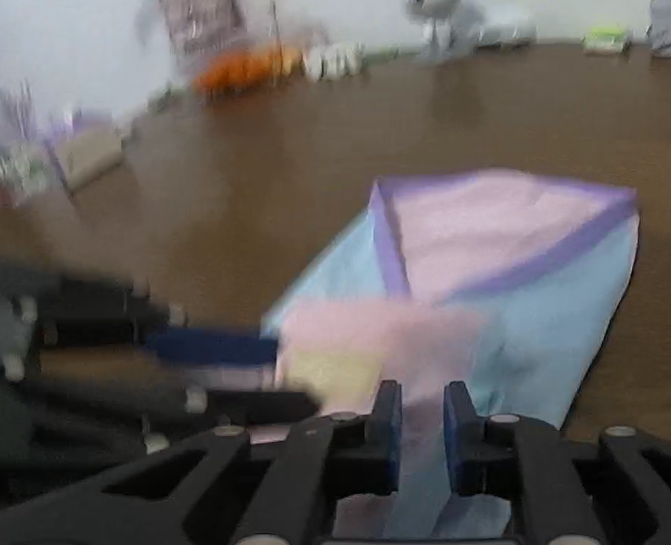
i need the depth for the garment located at (x=529, y=295)
A. 213mm B. 110mm
A

Can you estimate how far point (x=347, y=176) is from point (x=652, y=462)?
A. 307mm B. 159mm
A

Of the two, point (x=456, y=449) and point (x=652, y=462), which is closest to the camera?
A. point (x=456, y=449) B. point (x=652, y=462)
B

how far is it the garment located at (x=529, y=295) to point (x=298, y=74)
A. 263mm B. 121mm C. 568mm D. 56mm
C

Estimate how far point (x=456, y=449) lies from point (x=464, y=281) in the physical scene.
A. 133mm B. 77mm
A

Does point (x=464, y=281) lie farther from the camera than point (x=523, y=485)?
A. Yes B. No
A

